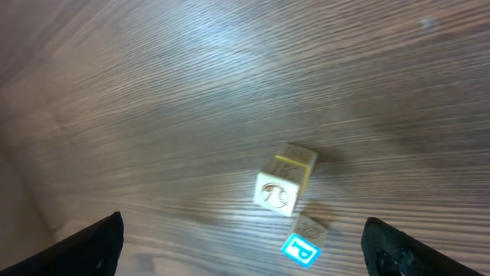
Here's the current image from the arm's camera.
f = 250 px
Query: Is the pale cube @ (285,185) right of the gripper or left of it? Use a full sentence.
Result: With the gripper as reference, the pale cube @ (285,185) sits to the right.
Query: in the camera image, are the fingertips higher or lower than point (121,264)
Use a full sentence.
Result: In the camera image, the fingertips appear higher than point (121,264).
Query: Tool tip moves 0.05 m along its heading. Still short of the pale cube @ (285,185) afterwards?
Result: Yes.
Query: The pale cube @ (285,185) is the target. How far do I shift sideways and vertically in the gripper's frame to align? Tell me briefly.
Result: The gripper should go 0.029 m right and 0.032 m down.
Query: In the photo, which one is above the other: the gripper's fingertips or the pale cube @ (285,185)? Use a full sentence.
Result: The pale cube @ (285,185) appears above the gripper's fingertips in the photo.
